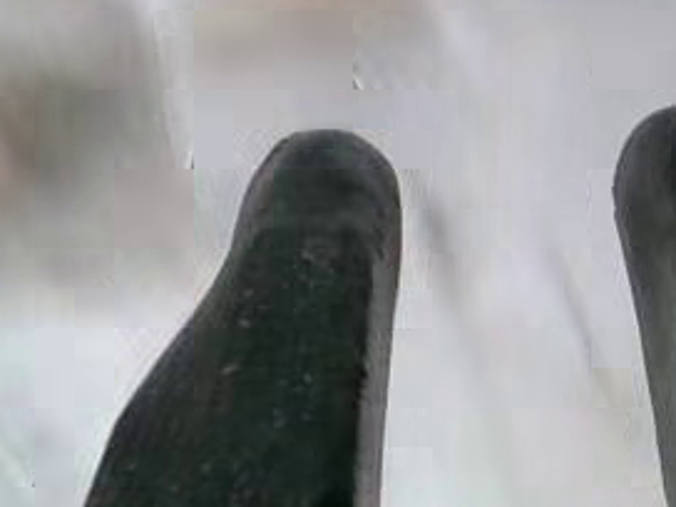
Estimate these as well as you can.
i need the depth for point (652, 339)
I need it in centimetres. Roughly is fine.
9 cm

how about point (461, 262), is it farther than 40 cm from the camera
yes

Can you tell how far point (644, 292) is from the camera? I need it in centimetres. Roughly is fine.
9 cm

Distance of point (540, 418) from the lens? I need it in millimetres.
809 mm

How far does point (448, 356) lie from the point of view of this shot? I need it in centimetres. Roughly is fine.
85 cm

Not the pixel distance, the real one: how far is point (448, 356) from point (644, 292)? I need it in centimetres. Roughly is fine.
76 cm

